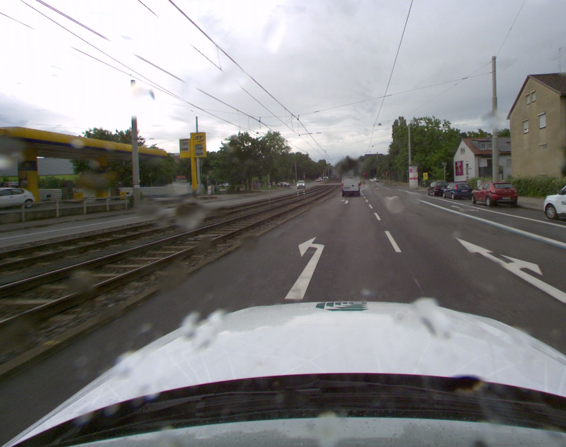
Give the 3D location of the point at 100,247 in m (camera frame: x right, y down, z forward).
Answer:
(-4.89, 0.57, 9.85)

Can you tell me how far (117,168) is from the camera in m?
60.6

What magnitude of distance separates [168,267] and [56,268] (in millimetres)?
2376

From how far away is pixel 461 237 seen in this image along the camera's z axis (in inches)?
317

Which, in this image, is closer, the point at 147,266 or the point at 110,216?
the point at 147,266

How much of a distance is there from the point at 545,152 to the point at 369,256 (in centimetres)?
2934

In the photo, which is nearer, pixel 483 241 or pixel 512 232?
pixel 483 241

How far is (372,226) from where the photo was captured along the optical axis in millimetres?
10967

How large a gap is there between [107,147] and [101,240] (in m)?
21.6

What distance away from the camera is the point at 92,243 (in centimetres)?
959

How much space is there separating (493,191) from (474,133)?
190ft

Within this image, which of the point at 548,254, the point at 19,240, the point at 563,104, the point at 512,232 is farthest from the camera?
the point at 563,104

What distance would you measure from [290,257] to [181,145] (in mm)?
36721

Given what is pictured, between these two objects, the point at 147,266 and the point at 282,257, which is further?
the point at 282,257

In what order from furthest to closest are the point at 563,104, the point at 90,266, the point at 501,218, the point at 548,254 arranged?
1. the point at 563,104
2. the point at 501,218
3. the point at 90,266
4. the point at 548,254

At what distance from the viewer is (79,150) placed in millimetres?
29774

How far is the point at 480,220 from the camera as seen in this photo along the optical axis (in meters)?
11.3

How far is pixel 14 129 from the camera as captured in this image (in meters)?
22.4

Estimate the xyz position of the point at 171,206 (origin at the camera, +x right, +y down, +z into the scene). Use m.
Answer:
(-9.79, -1.71, 30.72)

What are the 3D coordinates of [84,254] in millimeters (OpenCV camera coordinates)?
(-4782, 676, 8946)

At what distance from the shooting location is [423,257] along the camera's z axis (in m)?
6.36

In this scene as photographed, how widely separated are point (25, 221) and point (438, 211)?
23.3 meters

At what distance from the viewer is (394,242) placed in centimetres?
780
